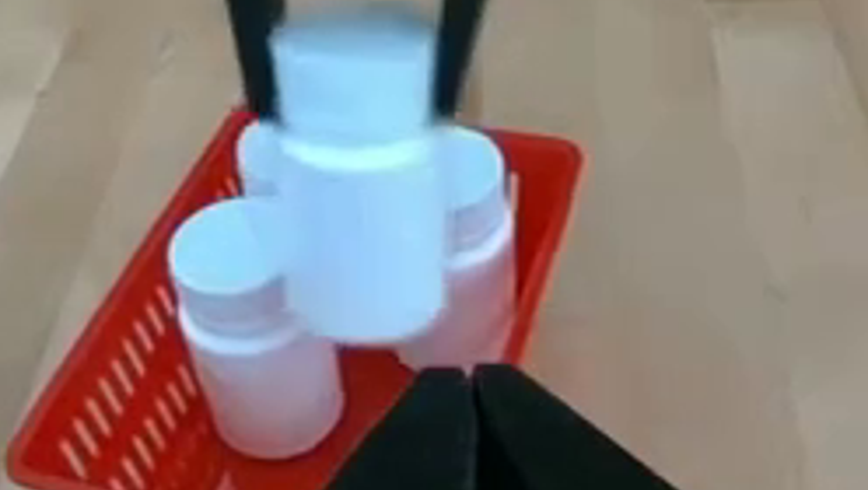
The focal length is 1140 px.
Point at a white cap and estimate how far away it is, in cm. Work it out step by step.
Position in the image: (358, 50)
Edges: (278, 73), (432, 73)
Size in pixels = 432 - 278 = 154 px
Actual size ≈ 3.3 cm
Distance from the camera = focal length · actual size / size in pixels = 1140 · 3.3 / 154 = 24.4 cm
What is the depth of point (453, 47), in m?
0.243
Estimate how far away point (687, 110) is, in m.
0.437
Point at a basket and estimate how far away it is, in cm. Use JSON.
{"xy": [117, 407], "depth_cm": 31.0}
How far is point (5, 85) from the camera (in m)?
0.507
